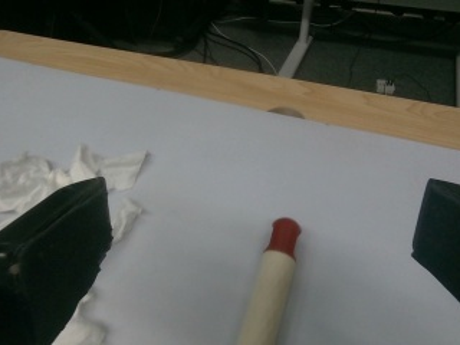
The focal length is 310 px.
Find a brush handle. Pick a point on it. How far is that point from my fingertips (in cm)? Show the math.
Where the fingertips would meet: at (254, 190), depth ~ 11.2 cm
Brush handle: at (272, 286), depth ~ 20.0 cm
Forward = object depth - fingertip depth = 20.0 - 11.2 = 8.8 cm
Right of the fingertips ~ 1.9 cm
Down from the fingertips ~ 6.7 cm
Distance = sqrt(forward**2 + right**2 + down**2) = sqrt(8.8**2 + 1.9**2 + 6.7**2) = 11.2 cm
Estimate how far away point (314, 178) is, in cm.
27.7
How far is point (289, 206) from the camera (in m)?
0.259
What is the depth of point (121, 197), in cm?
27.3
